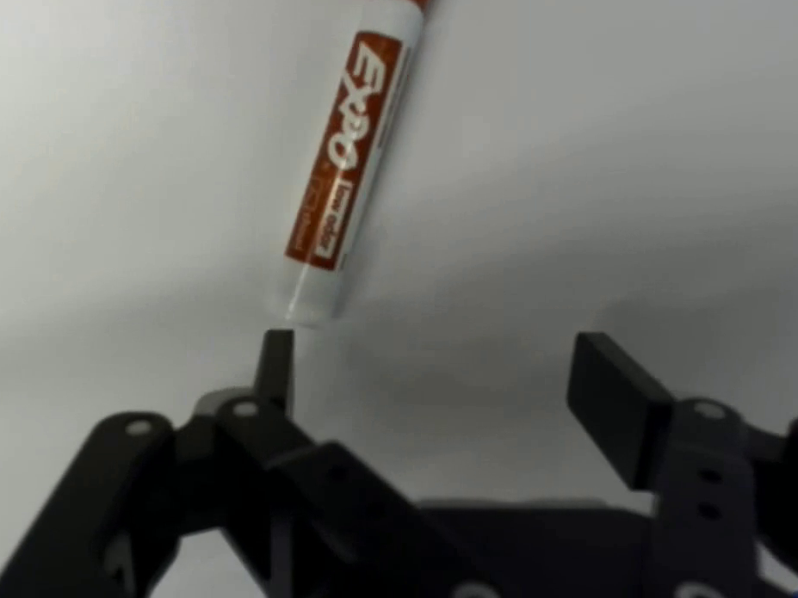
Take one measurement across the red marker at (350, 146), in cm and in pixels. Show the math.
Real size ≈ 1.8 cm
Opposite edges: (320, 137), (382, 157)
Size in the image = √((382 − 320)² + (157 − 137)²) = 65 px
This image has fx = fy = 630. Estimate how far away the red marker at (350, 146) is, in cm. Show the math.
Distance from the camera = focal length × real size / size in the image = 630 × 1.8 / 65 = 17.4 cm
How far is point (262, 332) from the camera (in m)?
0.192
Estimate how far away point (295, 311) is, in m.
0.178
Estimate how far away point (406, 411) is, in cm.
20.5
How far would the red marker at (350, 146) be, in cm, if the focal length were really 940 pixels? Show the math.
Distance from the camera = focal length × real size / size in the image = 940 × 1.8 / 65 = 26.0 cm
